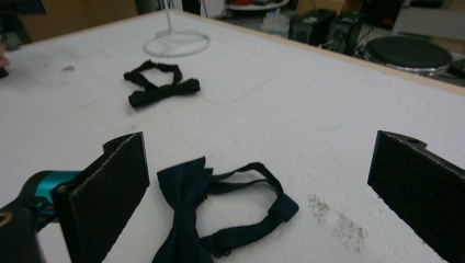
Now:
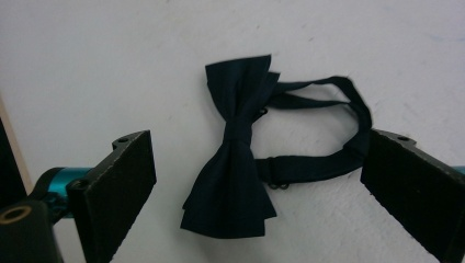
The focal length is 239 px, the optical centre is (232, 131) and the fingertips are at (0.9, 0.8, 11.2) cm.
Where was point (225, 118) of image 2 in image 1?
[173, 208]
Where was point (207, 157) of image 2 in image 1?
[162, 241]
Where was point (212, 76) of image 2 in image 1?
[162, 179]
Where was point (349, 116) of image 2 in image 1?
[269, 189]
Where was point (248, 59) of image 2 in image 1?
[188, 163]
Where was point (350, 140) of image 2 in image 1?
[271, 206]
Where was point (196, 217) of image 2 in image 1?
out of view
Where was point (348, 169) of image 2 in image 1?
[273, 227]
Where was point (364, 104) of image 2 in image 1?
[275, 178]
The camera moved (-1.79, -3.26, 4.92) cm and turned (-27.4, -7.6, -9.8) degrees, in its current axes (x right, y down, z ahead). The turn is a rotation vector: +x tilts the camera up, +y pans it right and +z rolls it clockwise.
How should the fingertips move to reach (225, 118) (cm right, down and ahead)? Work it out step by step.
In image 1: (173, 208)
Lens distortion: small
With the camera's turn undone = (173, 208) rotated by (27.4, 7.6, 9.8) degrees = (205, 83)
Shift in y = 83 − 118 = -35 px
Pixels from centre = 83 − 131 = -48 px
Depth = (focal length × move down − pixels from centre × move ahead) ÷ shift = (239 × (-3.26) − (-48) × 4.92) ÷ (-35) = (-779.14 − (-236.16)) ÷ (-35) = -542.98 ÷ (-35) = 15.5 cm
Right of the camera = (x − centre x) × depth ÷ focal length = (225 − 232) × 15.5 ÷ 239 = -0.5 cm
Down from the camera = (y − centre y) × depth ÷ focal length = (118 − 131) × 15.5 ÷ 239 = -0.8 cm
From the fingertips = (right, down, depth) − fingertips = (-0.5, -0.8, 15.5) − (0.9, 0.8, 11.2) = (-1.4, -1.6, 4.3) cm
Between the fingers? no
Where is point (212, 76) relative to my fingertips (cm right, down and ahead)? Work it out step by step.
In image 1: (162, 179)
Lens distortion: small
With the camera's turn undone = (162, 179) rotated by (27.4, 7.6, 9.8) degrees = (197, 53)
Shift in y = 53 − 76 = -23 px
Pixels from centre = 53 − 131 = -78 px
Depth = (focal length × move down − pixels from centre × move ahead) ÷ shift = (239 × (-3.26) − (-78) × 4.92) ÷ (-23) = (-779.14 − (-383.76)) ÷ (-23) = -395.38 ÷ (-23) = 17.2 cm
Right of the camera = (x − centre x) × depth ÷ focal length = (212 − 232) × 17.2 ÷ 239 = -1.4 cm
Down from the camera = (y − centre y) × depth ÷ focal length = (76 − 131) × 17.2 ÷ 239 = -4.0 cm
From the fingertips = (right, down, depth) − fingertips = (-1.4, -4.0, 17.2) − (0.9, 0.8, 11.2) = (-2.3, -4.8, 6.0) cm
Between the fingers? no
